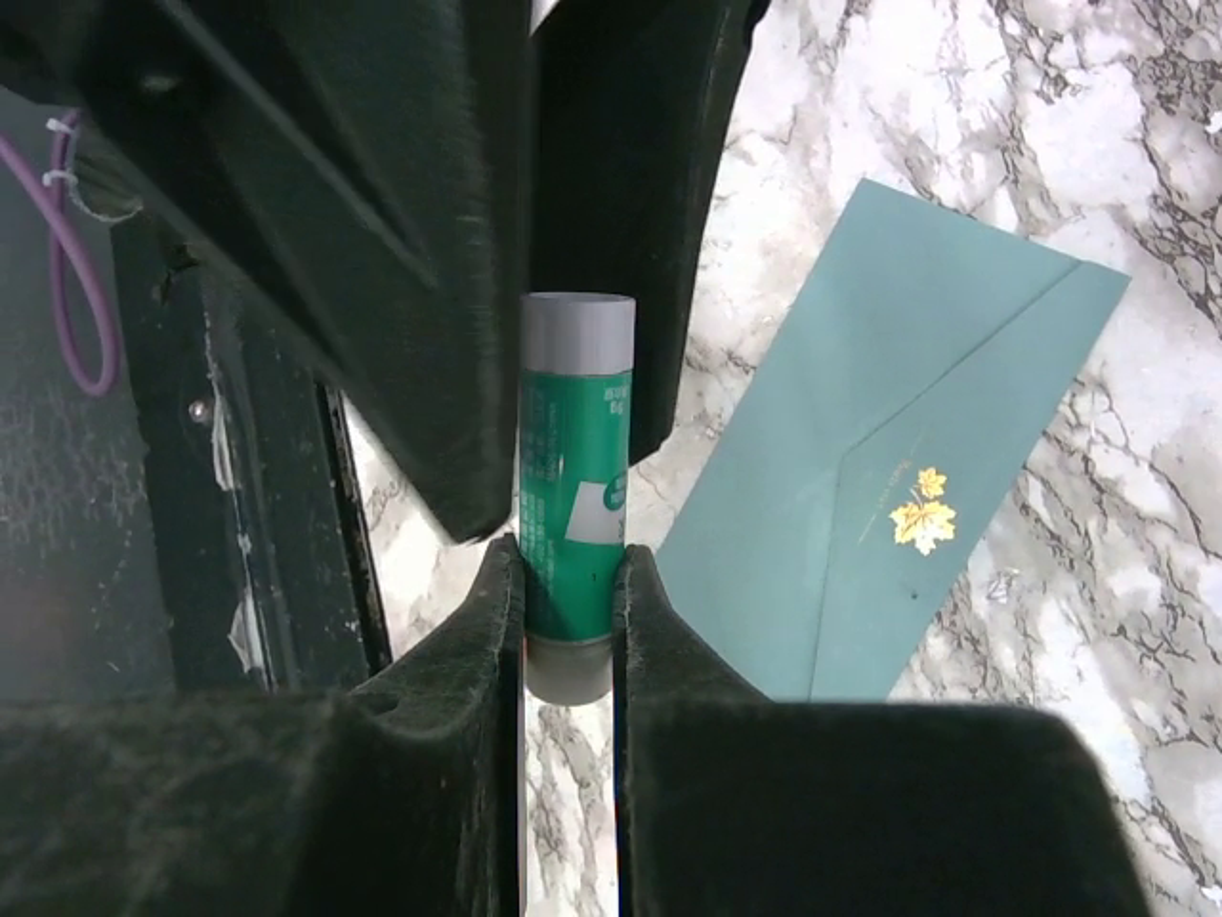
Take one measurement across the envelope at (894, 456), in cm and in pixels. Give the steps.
True span ≈ 10.9 cm
Edge pixels: (752, 379), (993, 511)
Span in the image = √((993 - 752)² + (511 - 379)²) = 275 px
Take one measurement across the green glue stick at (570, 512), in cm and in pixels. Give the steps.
True span ≈ 7.1 cm
Edge pixels: (564, 704), (579, 293)
Span in the image = √((579 - 564)² + (704 - 293)²) = 411 px
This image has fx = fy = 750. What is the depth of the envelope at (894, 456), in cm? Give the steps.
Distance from the camera = focal length · true span / span in the image = 750 · 10.9 / 275 = 29.7 cm
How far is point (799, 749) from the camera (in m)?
0.032
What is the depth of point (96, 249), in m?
0.457
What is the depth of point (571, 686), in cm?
13.2
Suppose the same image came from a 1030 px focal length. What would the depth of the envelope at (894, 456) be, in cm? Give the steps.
Distance from the camera = focal length · true span / span in the image = 1030 · 10.9 / 275 = 40.8 cm
